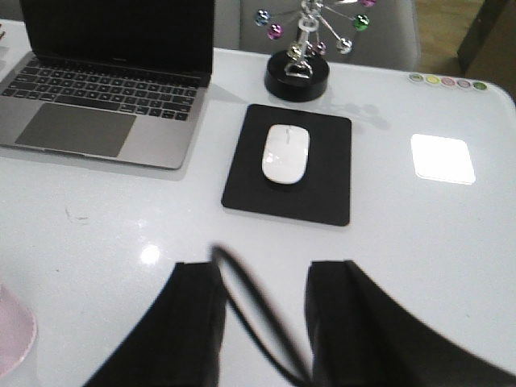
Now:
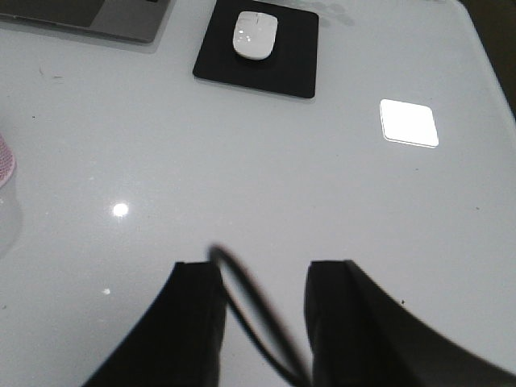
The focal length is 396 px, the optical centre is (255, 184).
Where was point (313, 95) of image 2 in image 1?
[348, 222]
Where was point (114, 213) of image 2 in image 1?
out of view
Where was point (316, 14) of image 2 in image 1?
[348, 120]
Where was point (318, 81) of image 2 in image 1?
[353, 203]
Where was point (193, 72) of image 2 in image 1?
[222, 202]
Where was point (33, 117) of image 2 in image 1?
[57, 271]
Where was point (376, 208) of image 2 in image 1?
hidden
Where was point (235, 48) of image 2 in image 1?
[265, 173]
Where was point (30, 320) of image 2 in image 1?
out of view
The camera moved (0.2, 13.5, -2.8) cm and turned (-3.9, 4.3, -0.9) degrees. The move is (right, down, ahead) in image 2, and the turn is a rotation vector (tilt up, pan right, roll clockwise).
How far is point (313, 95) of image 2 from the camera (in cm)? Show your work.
Same point in image 1: (348, 222)
Lens distortion: small
With the camera's turn undone = (348, 222) rotated by (3.9, -4.3, 0.9) degrees = (316, 196)
Disparity in y = 196 − 95 = 101 px
Pixels from centre = 196 − 184 = 12 px
Depth = (focal length × move down − pixels from centre × move ahead) ÷ disparity = (396 × 13.5 − 12 × (-2.8)) ÷ 101 = (5346 − (-33.6)) ÷ 101 = 5379.6 ÷ 101 = 53.3 cm
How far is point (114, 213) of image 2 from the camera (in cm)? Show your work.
Same point in image 1: out of view, so can't triangulate
Depth by eye ≈ 38.8 cm
